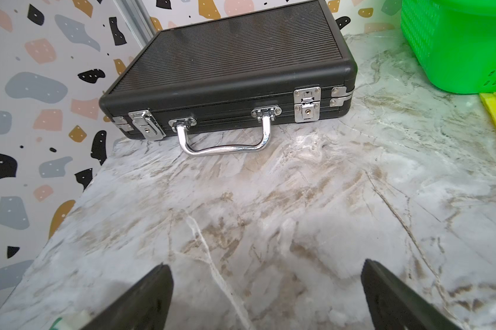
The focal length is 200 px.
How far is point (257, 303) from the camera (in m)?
0.144
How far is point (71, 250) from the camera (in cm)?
19.4
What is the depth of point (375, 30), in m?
0.384
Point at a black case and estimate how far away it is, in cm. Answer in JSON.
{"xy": [210, 70], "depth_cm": 23.3}
